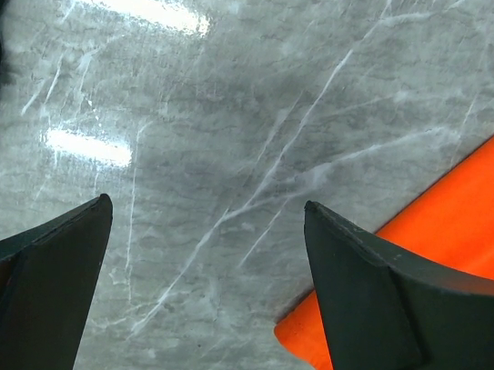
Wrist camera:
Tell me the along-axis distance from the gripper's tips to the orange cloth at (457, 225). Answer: 0.036 metres
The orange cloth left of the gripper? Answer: no
